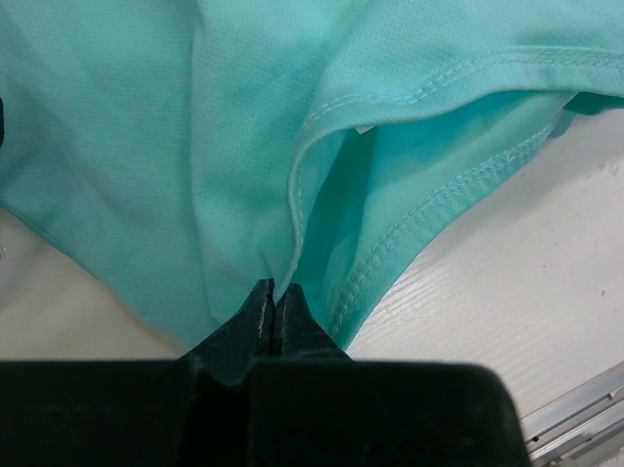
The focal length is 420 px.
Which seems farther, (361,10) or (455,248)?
(455,248)

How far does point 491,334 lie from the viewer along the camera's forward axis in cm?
22.4

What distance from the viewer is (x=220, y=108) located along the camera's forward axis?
0.163 meters

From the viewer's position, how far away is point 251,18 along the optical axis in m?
0.156

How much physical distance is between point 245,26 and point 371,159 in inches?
2.75

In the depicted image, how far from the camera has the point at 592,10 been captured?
0.494ft

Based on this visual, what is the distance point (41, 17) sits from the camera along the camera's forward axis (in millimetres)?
165

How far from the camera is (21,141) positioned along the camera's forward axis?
0.566 feet

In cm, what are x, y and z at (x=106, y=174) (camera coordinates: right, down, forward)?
(-9.1, -2.6, 18.0)

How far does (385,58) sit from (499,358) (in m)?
0.170

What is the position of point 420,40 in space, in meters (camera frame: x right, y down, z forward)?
(0.036, -0.064, 0.139)

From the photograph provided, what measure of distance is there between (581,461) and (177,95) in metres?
0.286

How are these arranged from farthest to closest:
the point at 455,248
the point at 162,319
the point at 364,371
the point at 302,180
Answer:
the point at 455,248
the point at 162,319
the point at 302,180
the point at 364,371

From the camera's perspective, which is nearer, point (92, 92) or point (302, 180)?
point (302, 180)

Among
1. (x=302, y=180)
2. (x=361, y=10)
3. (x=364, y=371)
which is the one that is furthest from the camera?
(x=361, y=10)

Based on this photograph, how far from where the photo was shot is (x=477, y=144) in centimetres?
16.0

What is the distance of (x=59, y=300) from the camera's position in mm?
194

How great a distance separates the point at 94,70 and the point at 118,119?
2.2cm

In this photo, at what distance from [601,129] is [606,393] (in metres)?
0.147

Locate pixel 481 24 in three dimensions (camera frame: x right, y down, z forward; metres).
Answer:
(0.056, -0.069, 0.141)

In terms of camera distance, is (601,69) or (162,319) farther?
(162,319)

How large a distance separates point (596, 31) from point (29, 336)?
0.883 ft

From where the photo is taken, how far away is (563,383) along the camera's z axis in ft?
0.754
